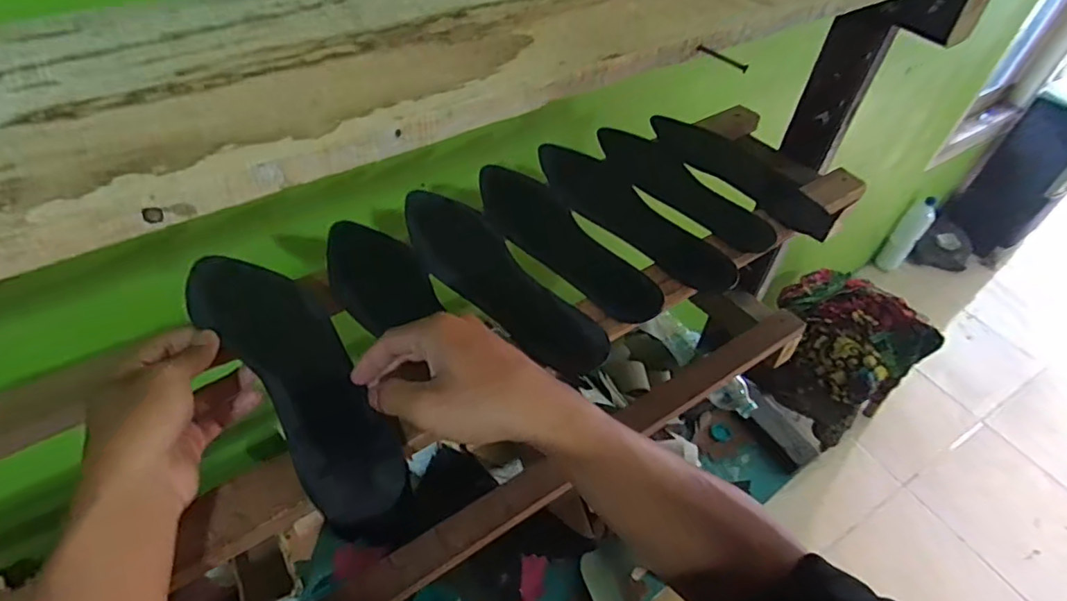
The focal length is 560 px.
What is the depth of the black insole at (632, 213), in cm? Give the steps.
Edges: (538, 148), (724, 290)
Real size ≈ 23.5 cm
Size in pixels = √((724 − 538)² + (290 − 148)²) = 234 px
Distance = focal length × real size ÷ size in pixels = 560 × 23.5 ÷ 234 = 56.2 cm
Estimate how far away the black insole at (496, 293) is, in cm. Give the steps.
Edges: (407, 195), (592, 371)
Real size ≈ 22.3 cm
Size in pixels = √((592 − 407)² + (371 − 195)²) = 255 px
Distance = focal length × real size ÷ size in pixels = 560 × 22.3 ÷ 255 = 49.0 cm
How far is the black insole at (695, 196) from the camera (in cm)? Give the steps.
Edges: (601, 129), (764, 251)
Real size ≈ 22.1 cm
Size in pixels = √((764 − 601)² + (251 − 129)²) = 204 px
Distance = focal length × real size ÷ size in pixels = 560 × 22.1 ÷ 204 = 60.7 cm
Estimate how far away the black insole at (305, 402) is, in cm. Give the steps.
Edges: (217, 255), (389, 511)
Real size ≈ 21.1 cm
Size in pixels = √((389 − 217)² + (511 − 255)²) = 308 px
Distance = focal length × real size ÷ size in pixels = 560 × 21.1 ÷ 308 = 38.4 cm
